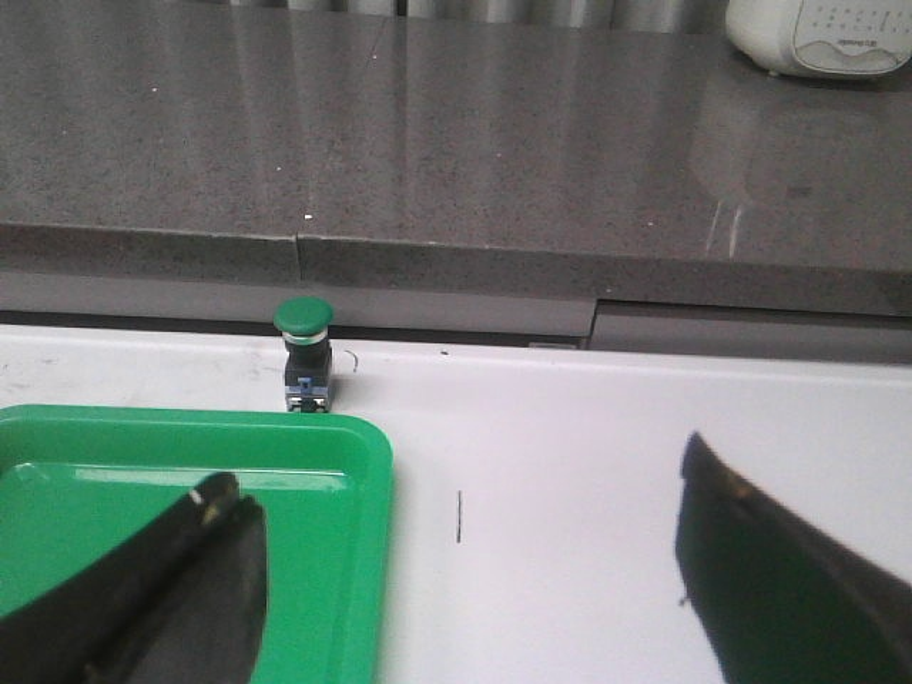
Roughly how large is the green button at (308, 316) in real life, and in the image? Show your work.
Physical size ≈ 3.7 cm
Endpoints: (274, 316), (332, 316)
Size in pixels = 332 − 274 = 58 px
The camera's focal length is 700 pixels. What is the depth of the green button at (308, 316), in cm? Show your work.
Distance = focal length × physical size ÷ size in pixels = 700 × 3.7 ÷ 58 = 44.7 cm
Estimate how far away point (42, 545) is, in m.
0.395
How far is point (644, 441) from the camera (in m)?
0.486
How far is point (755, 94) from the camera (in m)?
0.798
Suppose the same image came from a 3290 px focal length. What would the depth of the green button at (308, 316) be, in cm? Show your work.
Distance = focal length × physical size ÷ size in pixels = 3290 × 3.7 ÷ 58 = 209.9 cm
